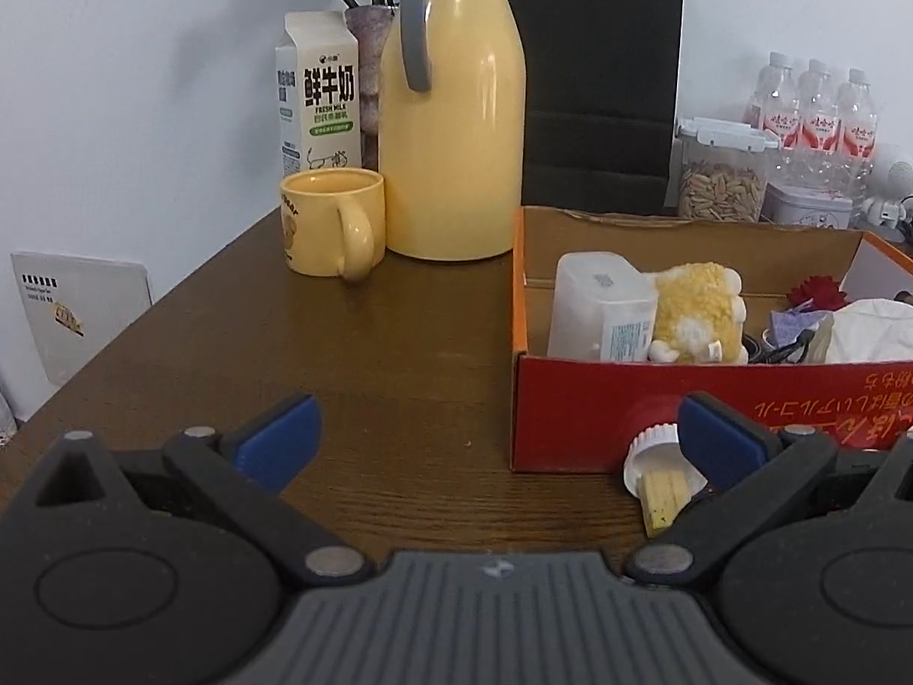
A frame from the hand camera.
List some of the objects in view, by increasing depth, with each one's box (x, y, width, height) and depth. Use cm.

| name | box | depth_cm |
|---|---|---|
| yellow plush toy | [648, 262, 100, 102] | 28.5 |
| yellow mug | [280, 168, 105, 114] | 45.1 |
| white milk carton | [276, 11, 85, 165] | 53.5 |
| flower vase | [345, 5, 51, 165] | 56.3 |
| clear plastic food jar | [678, 117, 100, 105] | 59.5 |
| clear water bottle | [836, 68, 42, 134] | 63.9 |
| white plastic bottle | [761, 67, 39, 115] | 64.4 |
| clear water bottle | [793, 59, 47, 131] | 64.6 |
| clear water bottle | [742, 51, 49, 78] | 64.8 |

